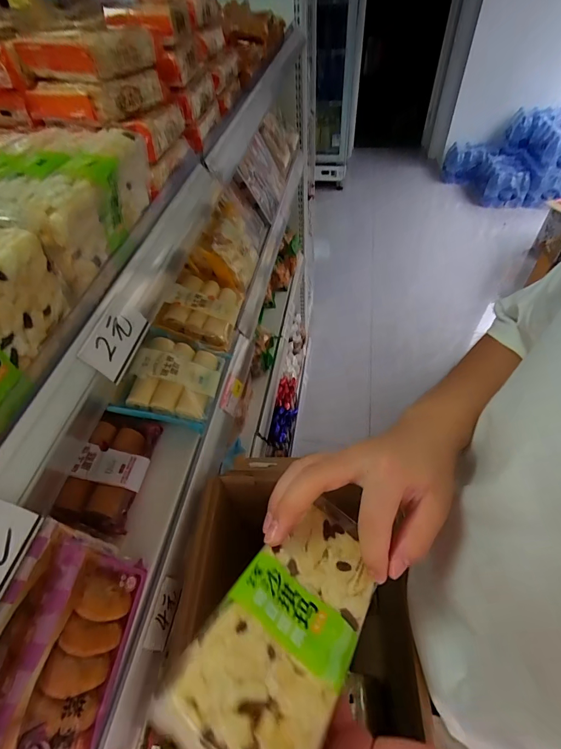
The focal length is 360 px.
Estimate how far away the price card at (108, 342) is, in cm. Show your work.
Edge pixels: (134, 311), (96, 371)
Real size ≈ 5.7 cm
Apparent size = √((134 - 96)² + (371 - 311)²) = 71 px
Depth = focal length · real size / apparent size = 360 · 5.7 / 71 = 28.9 cm
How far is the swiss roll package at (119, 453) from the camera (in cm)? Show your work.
Edge pixels: (130, 418), (87, 531)
Real size ≈ 16.6 cm
Apparent size = √((130 - 87)² + (531 - 418)²) = 121 px
Depth = focal length · real size / apparent size = 360 · 16.6 / 121 = 49.4 cm
